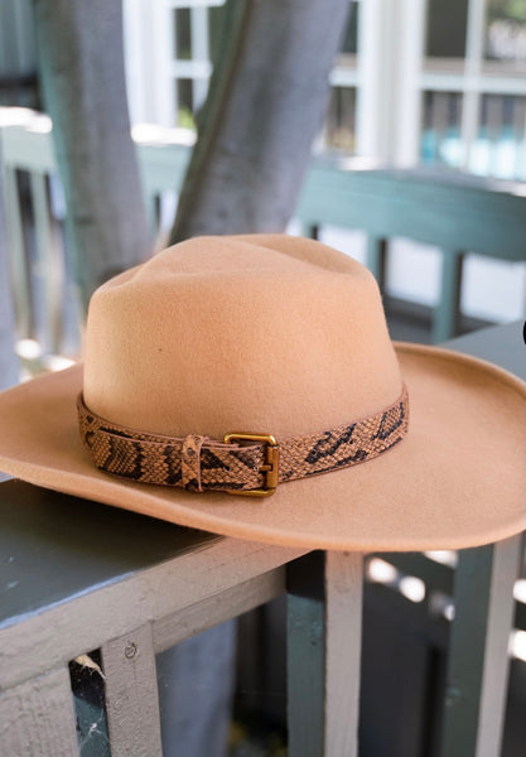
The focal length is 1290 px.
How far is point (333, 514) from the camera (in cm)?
70.6
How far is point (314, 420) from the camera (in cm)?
74.2
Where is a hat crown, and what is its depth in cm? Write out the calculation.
Location: (239, 341)
Edge pixels: (87, 346), (387, 333)
Span in pixels = √((387 - 87)² + (346 - 333)²) = 300 px
Physical span ≈ 17.2 cm
Depth = focal length × physical span / span in pixels = 1290 × 17.2 / 300 = 74.0 cm
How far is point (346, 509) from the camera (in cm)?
71.3
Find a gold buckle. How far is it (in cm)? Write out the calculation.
Location: (266, 464)
Edge pixels: (254, 434), (268, 496)
Span in pixels = √((268 - 254)² + (496 - 434)²) = 64 px
Physical span ≈ 3.5 cm
Depth = focal length × physical span / span in pixels = 1290 × 3.5 / 64 = 70.5 cm
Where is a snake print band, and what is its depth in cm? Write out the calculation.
Location: (239, 453)
Edge pixels: (95, 458), (403, 438)
Span in pixels = √((403 - 95)² + (458 - 438)²) = 309 px
Physical span ≈ 17.3 cm
Depth = focal length × physical span / span in pixels = 1290 × 17.3 / 309 = 72.2 cm
